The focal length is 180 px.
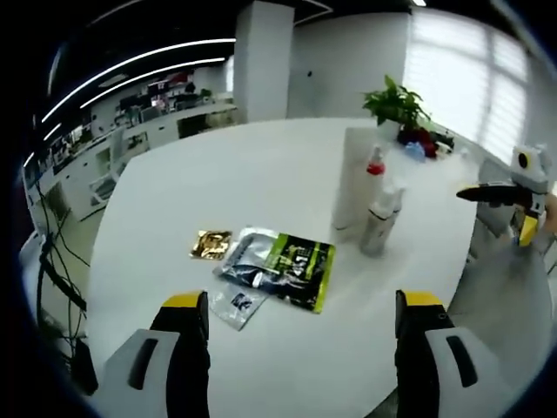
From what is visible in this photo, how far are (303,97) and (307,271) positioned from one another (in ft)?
11.191

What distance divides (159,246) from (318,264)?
0.938 feet

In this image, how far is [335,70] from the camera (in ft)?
7.102

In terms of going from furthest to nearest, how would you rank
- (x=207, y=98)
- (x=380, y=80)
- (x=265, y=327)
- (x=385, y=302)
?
(x=207, y=98) > (x=380, y=80) > (x=385, y=302) > (x=265, y=327)

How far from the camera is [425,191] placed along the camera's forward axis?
1.565 feet

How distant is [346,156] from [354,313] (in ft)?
0.653

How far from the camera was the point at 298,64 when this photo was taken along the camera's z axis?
2562mm

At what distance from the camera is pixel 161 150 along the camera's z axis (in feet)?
2.245

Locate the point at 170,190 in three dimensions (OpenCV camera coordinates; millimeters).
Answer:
(-339, -66, 408)

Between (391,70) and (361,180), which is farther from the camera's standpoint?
(391,70)

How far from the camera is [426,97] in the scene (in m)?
1.452

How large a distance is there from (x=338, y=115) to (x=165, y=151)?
2607mm

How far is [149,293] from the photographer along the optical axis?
195mm

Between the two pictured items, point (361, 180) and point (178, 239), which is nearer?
point (361, 180)

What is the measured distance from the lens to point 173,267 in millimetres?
239

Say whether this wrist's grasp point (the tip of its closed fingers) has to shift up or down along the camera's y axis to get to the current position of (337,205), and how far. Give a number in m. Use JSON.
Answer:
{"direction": "up", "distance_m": 0.063}

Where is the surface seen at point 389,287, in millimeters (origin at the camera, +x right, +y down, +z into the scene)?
(139, 109, 236)

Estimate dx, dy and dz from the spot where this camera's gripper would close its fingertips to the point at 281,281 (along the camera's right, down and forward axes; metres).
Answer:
(-0.018, 0.041, 0.116)

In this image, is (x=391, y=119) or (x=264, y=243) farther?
(x=391, y=119)

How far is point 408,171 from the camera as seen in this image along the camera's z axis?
58.1 cm

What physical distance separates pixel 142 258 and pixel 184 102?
3.552m

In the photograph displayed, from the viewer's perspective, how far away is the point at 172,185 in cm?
42.9

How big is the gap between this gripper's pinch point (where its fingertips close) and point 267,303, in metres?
0.117

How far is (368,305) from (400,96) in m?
1.071

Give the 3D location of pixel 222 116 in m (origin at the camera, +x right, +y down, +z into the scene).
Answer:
(-1.335, -1.775, 2.791)

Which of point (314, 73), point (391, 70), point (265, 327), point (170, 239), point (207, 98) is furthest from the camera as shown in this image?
point (207, 98)

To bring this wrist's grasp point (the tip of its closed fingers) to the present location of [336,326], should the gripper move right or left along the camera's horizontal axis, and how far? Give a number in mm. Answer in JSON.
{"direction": "right", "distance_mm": 52}
